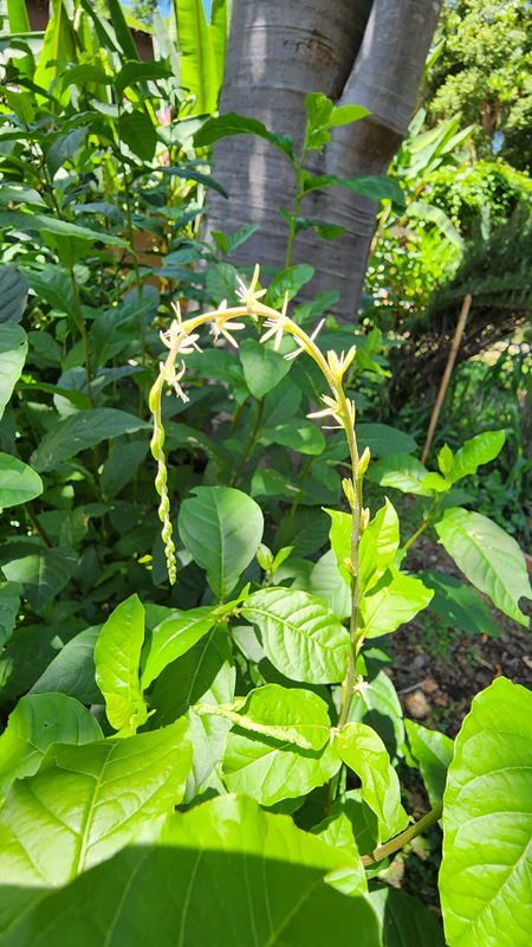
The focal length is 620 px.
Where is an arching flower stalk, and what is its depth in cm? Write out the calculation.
Position in the image: (330, 401)
Edge pixels: (220, 305), (348, 714)
Span in pixels = sqrt((348 - 220)^2 + (714 - 305)^2) = 429 px
Physical span ≈ 24.3 cm
Distance from the camera = focal length * physical span / span in pixels = 620 * 24.3 / 429 = 35.1 cm
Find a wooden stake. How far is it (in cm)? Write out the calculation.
Position in the image: (447, 373)
Edge pixels: (422, 463), (469, 294)
Span in pixels = sqrt((469 - 422)^2 + (463 - 294)^2) = 175 px
Physical span ≈ 62.0 cm
Distance from the camera = focal length * physical span / span in pixels = 620 * 62.0 / 175 = 219.7 cm
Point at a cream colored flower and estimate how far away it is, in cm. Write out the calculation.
Position in the image: (277, 326)
Edge pixels: (273, 348), (287, 294)
Span in pixels = sqrt((287 - 273)^2 + (348 - 294)^2) = 56 px
Physical span ≈ 3.1 cm
Distance from the camera = focal length * physical span / span in pixels = 620 * 3.1 / 56 = 34.3 cm
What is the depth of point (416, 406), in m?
2.682
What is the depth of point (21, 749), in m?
0.449
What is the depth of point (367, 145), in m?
1.192
